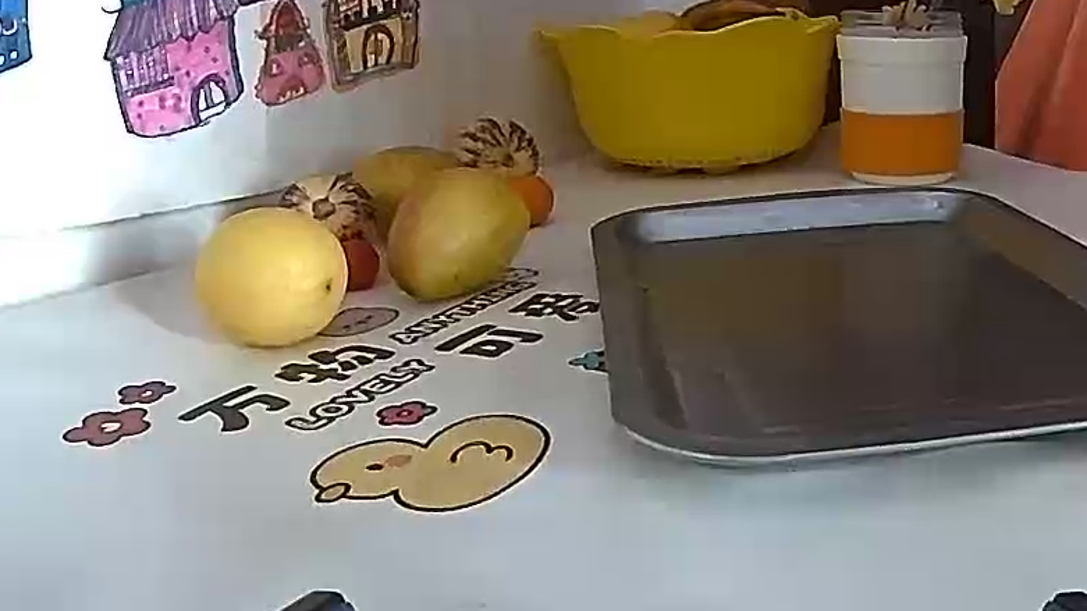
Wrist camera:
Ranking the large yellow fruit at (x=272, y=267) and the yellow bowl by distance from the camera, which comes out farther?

yellow bowl

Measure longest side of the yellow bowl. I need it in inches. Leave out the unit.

6.7

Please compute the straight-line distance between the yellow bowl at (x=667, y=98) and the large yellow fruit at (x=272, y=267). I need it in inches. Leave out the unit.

13.1

